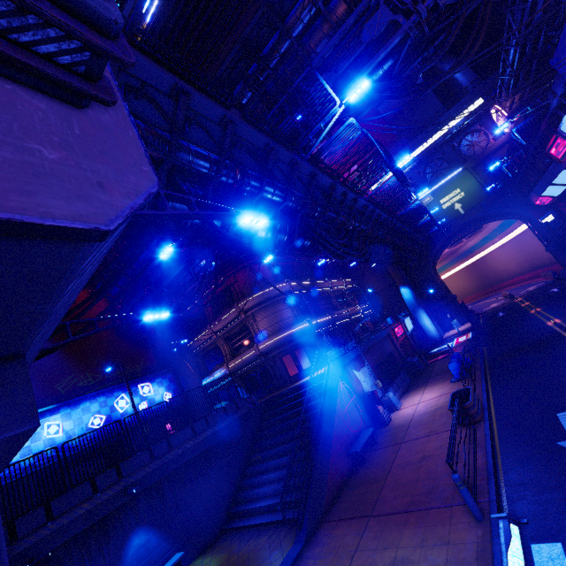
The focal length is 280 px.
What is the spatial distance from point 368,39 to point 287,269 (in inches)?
971

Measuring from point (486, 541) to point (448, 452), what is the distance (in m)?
2.07

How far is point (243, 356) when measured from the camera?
28328 millimetres

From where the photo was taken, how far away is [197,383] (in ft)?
78.5

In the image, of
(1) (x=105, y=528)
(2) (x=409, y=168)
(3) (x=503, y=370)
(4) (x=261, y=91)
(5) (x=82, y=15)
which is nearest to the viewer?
(5) (x=82, y=15)

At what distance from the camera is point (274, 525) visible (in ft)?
39.7

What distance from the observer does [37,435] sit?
16.0 metres

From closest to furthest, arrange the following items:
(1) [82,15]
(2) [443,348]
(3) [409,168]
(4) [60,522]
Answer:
(1) [82,15], (4) [60,522], (2) [443,348], (3) [409,168]

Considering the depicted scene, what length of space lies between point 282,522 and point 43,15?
1567cm

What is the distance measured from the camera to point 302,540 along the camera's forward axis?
32.7 ft

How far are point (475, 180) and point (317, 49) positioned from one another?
35071mm

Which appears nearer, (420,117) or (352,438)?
(352,438)

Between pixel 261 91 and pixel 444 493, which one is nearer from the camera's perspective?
pixel 261 91

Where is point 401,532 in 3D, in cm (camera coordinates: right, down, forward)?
(345, 725, 821)

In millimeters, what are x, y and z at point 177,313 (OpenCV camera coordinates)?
(-12230, 3531, 32750)

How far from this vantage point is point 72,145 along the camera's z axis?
101 inches

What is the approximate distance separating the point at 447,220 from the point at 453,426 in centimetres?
3706

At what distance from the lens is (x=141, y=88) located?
20.1ft

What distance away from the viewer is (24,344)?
11.3 ft

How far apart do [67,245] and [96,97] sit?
5.04 feet

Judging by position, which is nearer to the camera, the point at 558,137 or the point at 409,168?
the point at 558,137

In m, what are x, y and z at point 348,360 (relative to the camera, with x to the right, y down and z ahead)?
(4.47, 5.25, 19.20)

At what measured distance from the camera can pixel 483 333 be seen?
93.5 ft
